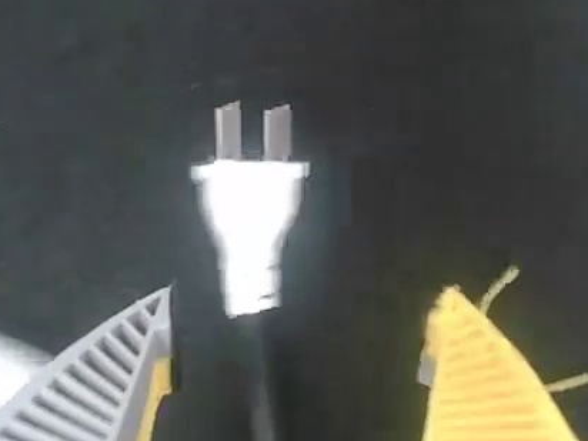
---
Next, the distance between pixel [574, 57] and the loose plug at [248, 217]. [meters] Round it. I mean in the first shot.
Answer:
0.11
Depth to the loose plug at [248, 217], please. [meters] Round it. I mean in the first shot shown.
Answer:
0.18
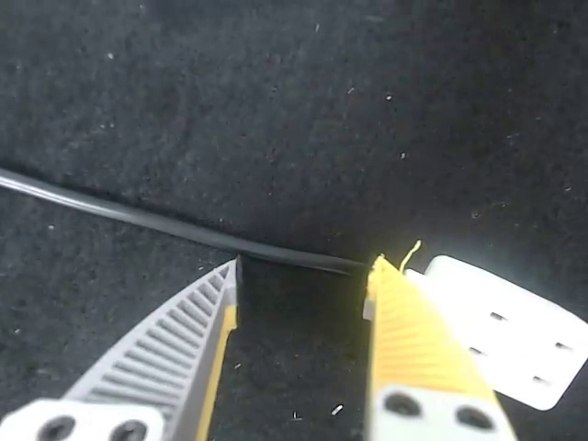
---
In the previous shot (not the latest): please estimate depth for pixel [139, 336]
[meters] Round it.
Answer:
0.11
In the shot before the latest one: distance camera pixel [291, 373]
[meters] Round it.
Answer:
0.19
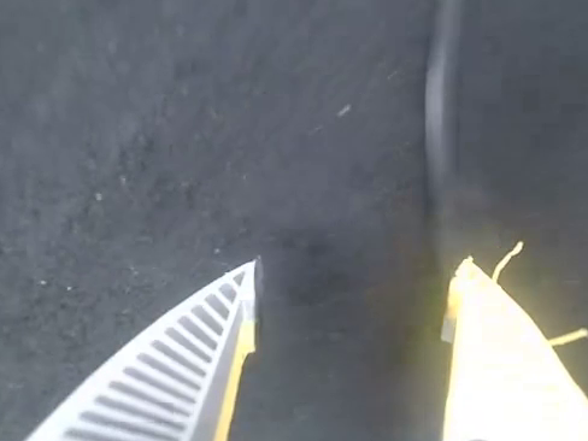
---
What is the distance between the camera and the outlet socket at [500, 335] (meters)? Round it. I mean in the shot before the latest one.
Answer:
0.12
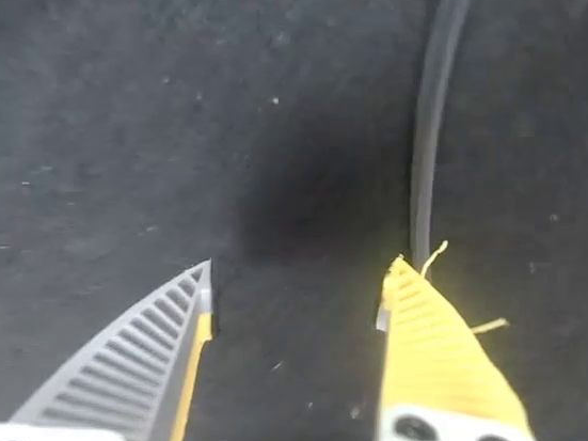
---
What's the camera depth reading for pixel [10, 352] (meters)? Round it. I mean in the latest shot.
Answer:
0.16
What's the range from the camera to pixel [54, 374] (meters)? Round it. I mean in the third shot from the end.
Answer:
0.13
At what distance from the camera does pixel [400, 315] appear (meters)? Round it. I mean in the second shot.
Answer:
0.10
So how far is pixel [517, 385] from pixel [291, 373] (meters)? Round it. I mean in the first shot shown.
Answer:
0.10
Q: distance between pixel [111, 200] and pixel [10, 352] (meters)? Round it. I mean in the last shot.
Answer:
0.08
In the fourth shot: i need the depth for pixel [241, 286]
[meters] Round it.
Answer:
0.14
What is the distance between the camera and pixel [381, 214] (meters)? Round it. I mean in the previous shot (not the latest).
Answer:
0.15
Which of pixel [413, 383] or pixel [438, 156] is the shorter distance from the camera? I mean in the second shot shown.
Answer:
pixel [413, 383]
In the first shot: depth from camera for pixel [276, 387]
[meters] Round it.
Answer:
0.19
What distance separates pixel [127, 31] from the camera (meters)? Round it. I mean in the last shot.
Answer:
0.09
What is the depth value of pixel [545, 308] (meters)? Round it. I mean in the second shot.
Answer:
0.12
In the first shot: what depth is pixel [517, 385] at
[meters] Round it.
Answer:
0.10
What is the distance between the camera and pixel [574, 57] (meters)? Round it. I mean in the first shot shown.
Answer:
0.20
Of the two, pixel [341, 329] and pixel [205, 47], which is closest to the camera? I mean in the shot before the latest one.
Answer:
pixel [205, 47]
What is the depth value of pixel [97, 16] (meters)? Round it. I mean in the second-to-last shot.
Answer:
0.13
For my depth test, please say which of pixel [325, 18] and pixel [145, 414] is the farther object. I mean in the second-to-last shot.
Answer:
pixel [325, 18]
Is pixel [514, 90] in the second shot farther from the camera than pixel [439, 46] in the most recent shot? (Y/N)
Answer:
Y
